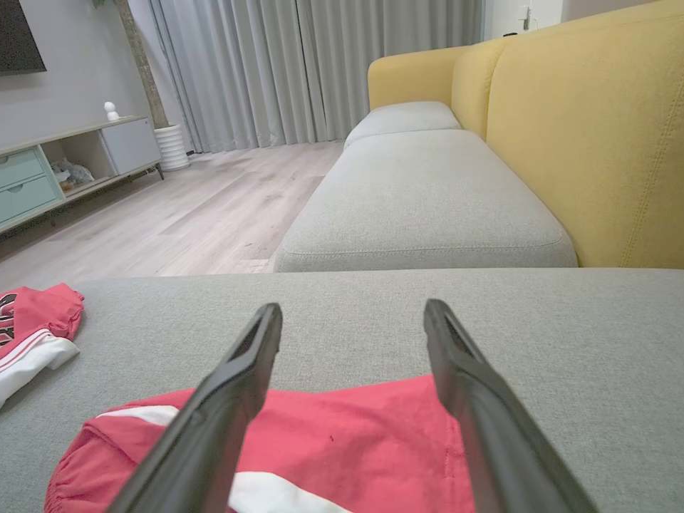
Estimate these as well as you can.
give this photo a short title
red and white clothing on a sofa
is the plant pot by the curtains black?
no, the pot by the curtains is white.
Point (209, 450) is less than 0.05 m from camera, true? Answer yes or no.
no
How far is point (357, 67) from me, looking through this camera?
3.484 m
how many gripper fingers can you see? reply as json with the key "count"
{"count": 2}
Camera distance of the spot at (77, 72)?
2.667 m
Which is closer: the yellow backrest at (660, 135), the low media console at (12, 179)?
the yellow backrest
